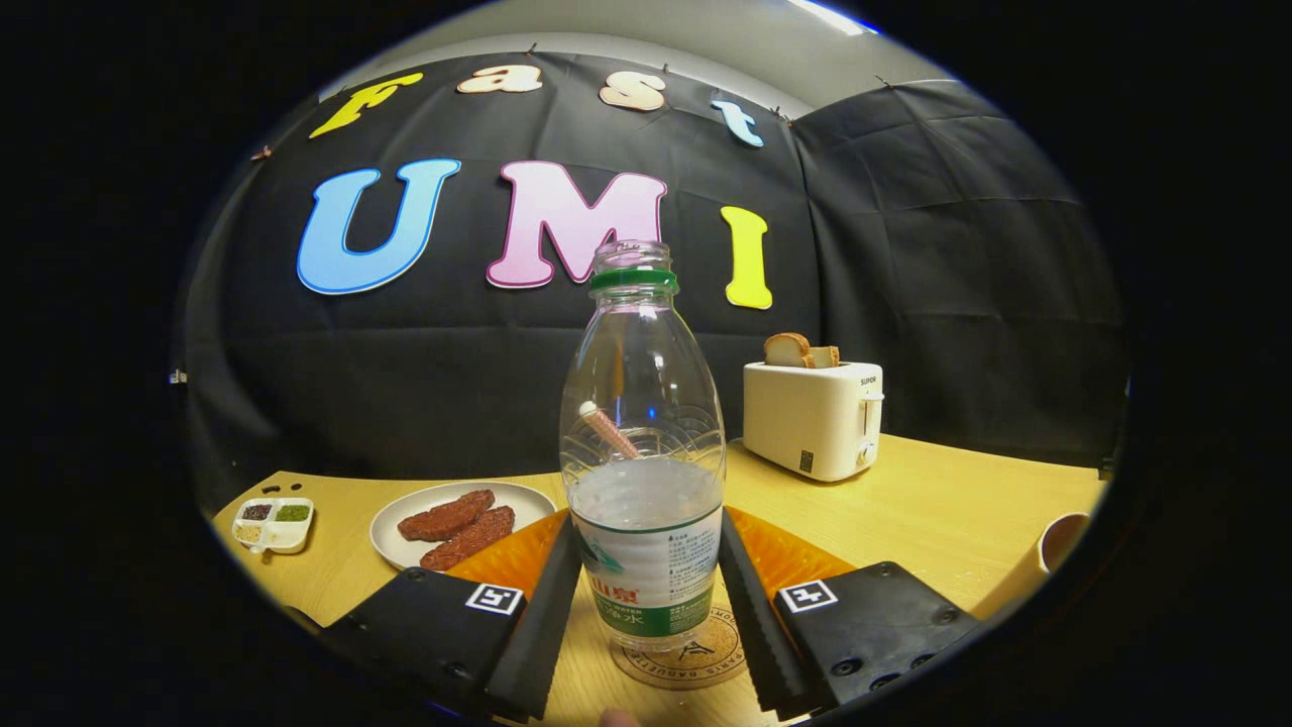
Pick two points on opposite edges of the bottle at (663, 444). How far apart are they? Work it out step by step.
Actual size ≈ 5.6 cm
Edge pixels: (560, 447), (724, 443)
Apparent size = √((724 - 560)² + (447 - 443)²) = 164 px
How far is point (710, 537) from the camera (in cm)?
10.7
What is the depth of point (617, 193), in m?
0.552
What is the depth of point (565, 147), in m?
0.496
